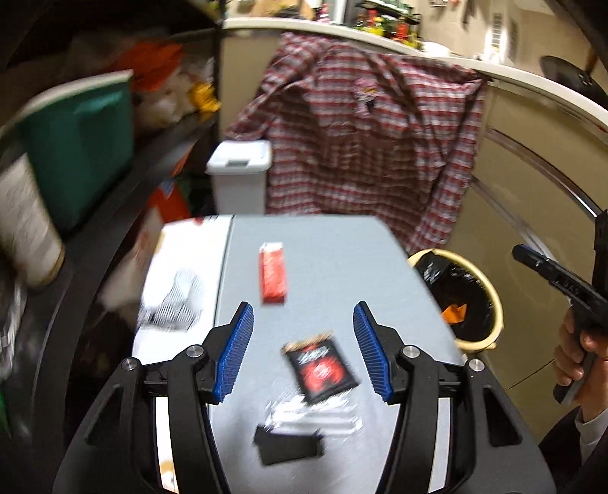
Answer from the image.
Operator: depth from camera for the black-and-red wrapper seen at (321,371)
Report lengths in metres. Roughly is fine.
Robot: 0.26
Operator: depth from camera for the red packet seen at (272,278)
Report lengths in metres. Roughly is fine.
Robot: 0.34
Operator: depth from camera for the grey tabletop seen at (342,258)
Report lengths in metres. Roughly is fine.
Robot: 0.43
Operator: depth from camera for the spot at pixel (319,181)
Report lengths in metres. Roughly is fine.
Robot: 0.98
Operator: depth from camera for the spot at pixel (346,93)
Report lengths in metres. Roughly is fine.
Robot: 0.72
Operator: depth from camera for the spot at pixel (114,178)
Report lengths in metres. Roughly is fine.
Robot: 0.24
